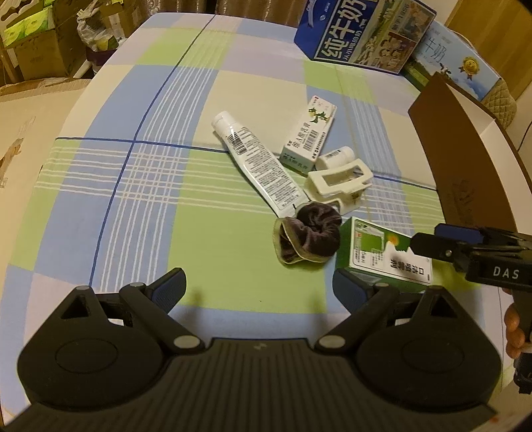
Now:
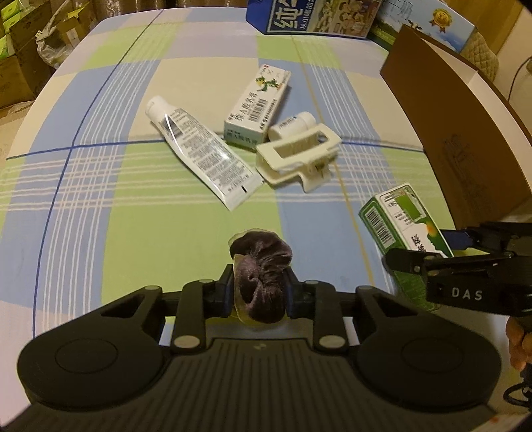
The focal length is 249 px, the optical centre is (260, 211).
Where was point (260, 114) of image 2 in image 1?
[312, 144]
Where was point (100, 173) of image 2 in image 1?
[165, 172]
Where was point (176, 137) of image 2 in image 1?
[241, 152]
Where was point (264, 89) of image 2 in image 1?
[316, 120]
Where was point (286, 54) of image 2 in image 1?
[330, 84]
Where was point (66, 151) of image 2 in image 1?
[127, 144]
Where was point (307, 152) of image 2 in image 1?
[347, 183]
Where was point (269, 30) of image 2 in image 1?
[316, 57]
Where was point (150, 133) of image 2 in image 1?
[213, 142]
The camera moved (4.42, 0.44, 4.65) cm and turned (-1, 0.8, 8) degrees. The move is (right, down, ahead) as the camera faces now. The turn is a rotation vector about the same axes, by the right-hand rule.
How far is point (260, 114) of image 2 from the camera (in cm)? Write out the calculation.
Match in image 1: (312, 144)
Lens distortion: too large to triangulate
Estimated depth ≈ 22.7 cm
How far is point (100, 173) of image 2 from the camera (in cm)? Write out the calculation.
Match in image 1: (165, 172)
Lens distortion: too large to triangulate
Estimated depth ≈ 20.3 cm
